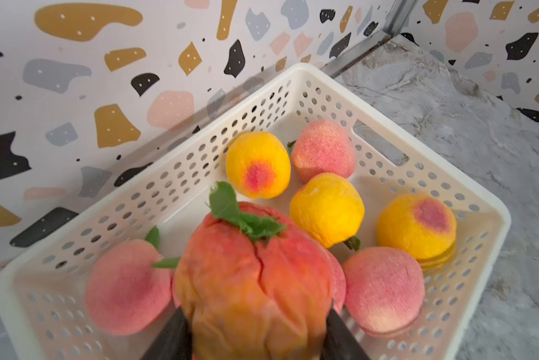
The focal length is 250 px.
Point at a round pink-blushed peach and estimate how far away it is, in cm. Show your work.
Pixel: (384, 274)
Edge pixels: (346, 293), (423, 288)
Apparent size = √((423 − 346)² + (293 − 288)²) = 77 px
Real size ≈ 6.1 cm
Distance from the camera = focal length × real size ÷ apparent size = 250 × 6.1 ÷ 77 = 19.8 cm
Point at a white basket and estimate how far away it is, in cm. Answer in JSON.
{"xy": [67, 354], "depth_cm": 17.3}
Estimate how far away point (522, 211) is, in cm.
32.1
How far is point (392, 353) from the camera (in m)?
0.204
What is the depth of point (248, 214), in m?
0.088
